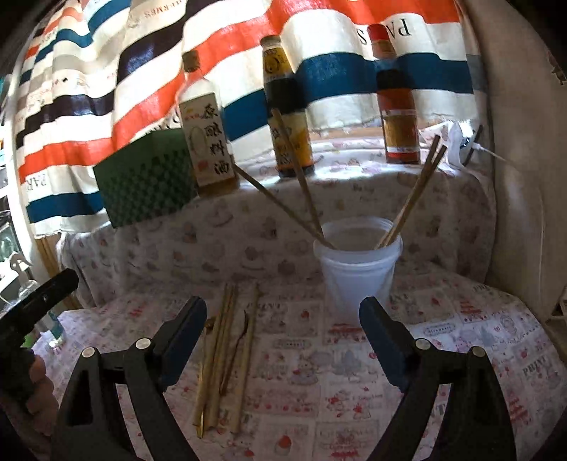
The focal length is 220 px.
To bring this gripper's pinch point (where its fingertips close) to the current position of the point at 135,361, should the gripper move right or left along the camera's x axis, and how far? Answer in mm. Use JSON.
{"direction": "left", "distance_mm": 54}

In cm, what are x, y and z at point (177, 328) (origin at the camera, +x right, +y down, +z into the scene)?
(-4.5, 3.7, 7.8)

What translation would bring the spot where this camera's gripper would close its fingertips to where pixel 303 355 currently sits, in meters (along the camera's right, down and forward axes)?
(0.020, 0.089, 0.084)

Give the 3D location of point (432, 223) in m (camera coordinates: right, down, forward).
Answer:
(0.238, -0.025, 0.289)

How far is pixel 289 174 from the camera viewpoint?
32.5 centimetres

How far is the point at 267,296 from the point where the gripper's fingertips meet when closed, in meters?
0.200

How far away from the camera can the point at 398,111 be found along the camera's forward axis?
260mm

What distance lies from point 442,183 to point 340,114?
0.184 metres

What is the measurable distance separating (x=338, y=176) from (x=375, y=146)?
0.152m

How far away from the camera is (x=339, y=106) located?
0.238 meters

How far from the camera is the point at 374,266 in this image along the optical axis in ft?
0.622

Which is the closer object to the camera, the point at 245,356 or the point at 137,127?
the point at 245,356

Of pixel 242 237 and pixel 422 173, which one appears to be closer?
pixel 422 173

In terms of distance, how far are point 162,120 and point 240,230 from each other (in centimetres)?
30.3

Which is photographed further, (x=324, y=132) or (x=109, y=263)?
(x=109, y=263)

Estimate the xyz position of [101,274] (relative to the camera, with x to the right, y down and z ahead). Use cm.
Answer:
(-49.1, 9.5, 42.9)

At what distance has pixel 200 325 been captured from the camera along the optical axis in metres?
0.093

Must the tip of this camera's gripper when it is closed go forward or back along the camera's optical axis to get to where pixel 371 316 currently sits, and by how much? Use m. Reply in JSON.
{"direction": "back", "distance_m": 0.040}

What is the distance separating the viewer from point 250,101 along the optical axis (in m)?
0.300

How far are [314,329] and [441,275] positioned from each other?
218 millimetres

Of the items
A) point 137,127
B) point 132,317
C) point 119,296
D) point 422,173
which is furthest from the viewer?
point 119,296

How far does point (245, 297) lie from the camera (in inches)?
12.77

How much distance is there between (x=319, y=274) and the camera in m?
0.348

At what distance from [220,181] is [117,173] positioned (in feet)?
0.616

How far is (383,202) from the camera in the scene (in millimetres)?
285

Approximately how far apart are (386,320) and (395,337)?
1.1cm

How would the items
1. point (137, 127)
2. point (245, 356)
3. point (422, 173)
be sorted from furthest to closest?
point (137, 127) > point (245, 356) > point (422, 173)
